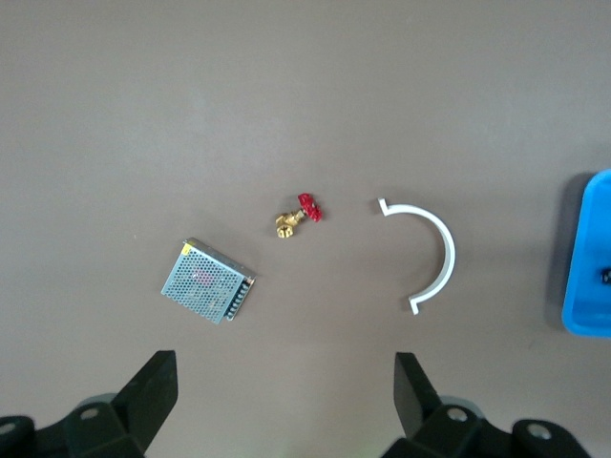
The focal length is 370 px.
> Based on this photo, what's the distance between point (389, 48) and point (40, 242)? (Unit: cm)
Looks like 67.3 cm.
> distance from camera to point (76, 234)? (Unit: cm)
64.0 cm, roughly.
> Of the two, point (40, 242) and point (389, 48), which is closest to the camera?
Point (389, 48) is the nearer one.
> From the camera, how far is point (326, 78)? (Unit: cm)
Its depth is about 57.4 cm.
